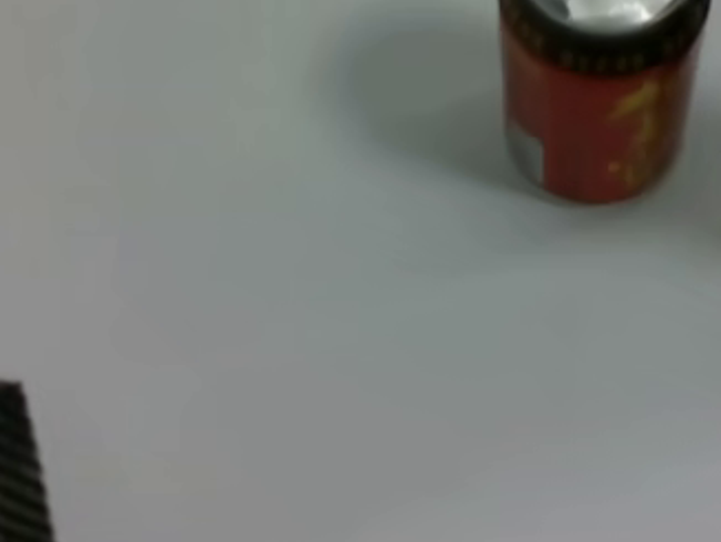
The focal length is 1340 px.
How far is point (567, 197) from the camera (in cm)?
46.1
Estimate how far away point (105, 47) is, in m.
0.507
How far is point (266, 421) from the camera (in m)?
0.431
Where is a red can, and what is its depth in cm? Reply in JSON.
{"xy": [602, 47], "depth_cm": 37.7}
